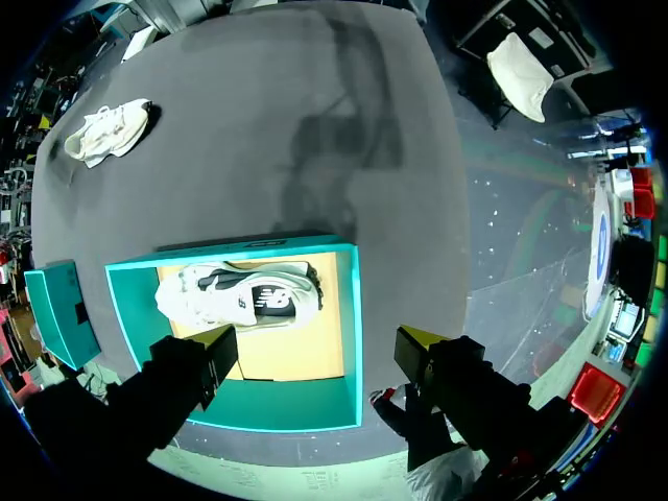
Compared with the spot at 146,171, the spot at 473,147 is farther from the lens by 77.7 cm.
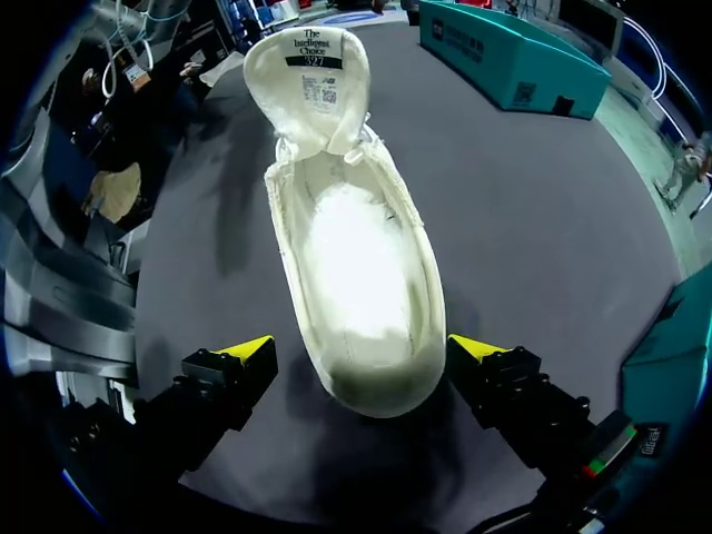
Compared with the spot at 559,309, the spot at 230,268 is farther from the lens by 6.1 cm.
